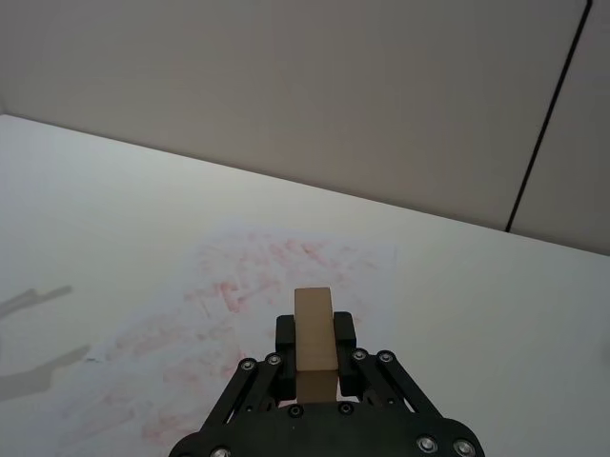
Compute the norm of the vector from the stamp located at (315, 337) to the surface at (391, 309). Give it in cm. about 17.6 centimeters
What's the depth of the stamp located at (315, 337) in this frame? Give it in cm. about 16.1 centimeters
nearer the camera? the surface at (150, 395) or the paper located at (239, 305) the surface at (150, 395)
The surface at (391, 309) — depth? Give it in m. about 0.321 meters
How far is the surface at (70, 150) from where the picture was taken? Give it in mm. about 612 millimeters
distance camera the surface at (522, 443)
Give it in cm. about 22.6 centimeters
